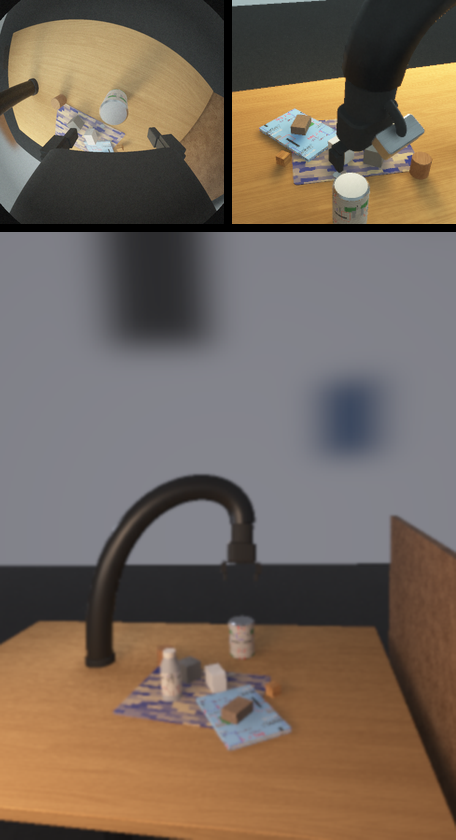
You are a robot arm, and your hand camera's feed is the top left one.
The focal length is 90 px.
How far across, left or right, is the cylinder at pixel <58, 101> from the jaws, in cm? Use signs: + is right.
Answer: -19.8
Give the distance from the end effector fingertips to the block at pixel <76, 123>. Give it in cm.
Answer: 27.3
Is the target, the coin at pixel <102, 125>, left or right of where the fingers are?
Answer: left
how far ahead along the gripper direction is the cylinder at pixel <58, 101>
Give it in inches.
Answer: 7.7
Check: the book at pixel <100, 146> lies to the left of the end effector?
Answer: yes
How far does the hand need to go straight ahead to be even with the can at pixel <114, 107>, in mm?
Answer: 113
